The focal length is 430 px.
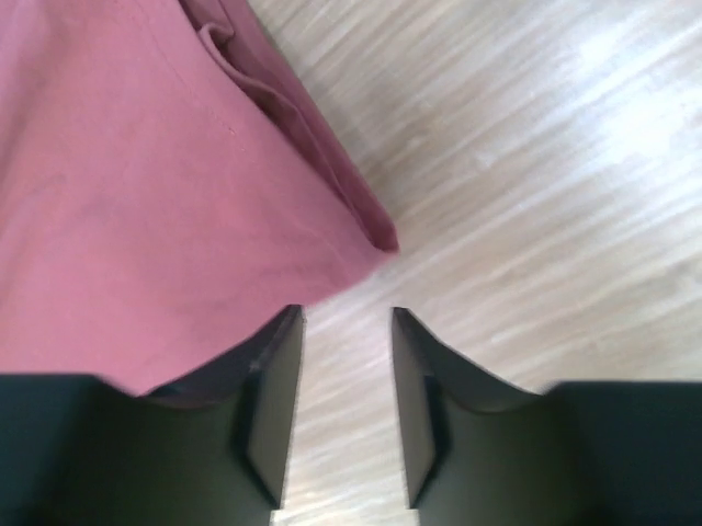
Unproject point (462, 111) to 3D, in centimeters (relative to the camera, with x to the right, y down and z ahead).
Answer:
(3.9, -5.4, 15.3)

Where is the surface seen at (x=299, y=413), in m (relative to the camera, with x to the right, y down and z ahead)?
(-0.028, 0.081, 0.231)

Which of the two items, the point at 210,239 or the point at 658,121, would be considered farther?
the point at 210,239

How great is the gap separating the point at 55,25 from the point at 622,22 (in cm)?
21.0

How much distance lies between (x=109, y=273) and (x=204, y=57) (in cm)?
12.2

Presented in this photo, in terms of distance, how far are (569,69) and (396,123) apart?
6.0cm

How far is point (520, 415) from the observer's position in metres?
0.043

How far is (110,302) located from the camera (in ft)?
0.745

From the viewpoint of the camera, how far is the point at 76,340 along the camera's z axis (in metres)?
0.246

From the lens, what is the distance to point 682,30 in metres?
0.129

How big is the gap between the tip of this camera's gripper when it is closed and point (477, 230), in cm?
6.3

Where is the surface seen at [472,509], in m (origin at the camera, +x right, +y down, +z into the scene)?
(0.017, 0.035, 0.061)

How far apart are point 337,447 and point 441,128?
17.4cm

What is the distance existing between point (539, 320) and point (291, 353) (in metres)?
0.111

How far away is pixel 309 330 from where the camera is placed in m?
0.207

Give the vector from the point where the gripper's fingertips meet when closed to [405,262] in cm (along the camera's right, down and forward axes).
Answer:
(2.5, -1.8, 3.2)

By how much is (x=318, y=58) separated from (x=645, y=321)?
16.1 centimetres

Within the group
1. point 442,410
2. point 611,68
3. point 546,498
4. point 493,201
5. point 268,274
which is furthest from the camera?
point 268,274

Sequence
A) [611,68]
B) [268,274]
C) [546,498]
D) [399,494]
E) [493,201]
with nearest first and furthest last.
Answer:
[546,498], [611,68], [493,201], [268,274], [399,494]

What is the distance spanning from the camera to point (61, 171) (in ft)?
0.655

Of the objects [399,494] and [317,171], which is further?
[399,494]

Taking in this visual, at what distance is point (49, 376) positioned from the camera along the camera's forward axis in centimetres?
3.5

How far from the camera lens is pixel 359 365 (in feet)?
0.683

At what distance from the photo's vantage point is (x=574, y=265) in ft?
0.540

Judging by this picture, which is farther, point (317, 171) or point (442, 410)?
point (317, 171)

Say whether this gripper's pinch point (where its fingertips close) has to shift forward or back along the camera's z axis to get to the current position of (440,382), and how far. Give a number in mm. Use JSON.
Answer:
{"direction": "back", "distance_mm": 70}

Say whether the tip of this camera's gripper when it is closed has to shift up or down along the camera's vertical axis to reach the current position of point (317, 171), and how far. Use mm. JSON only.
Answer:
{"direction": "up", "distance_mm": 54}
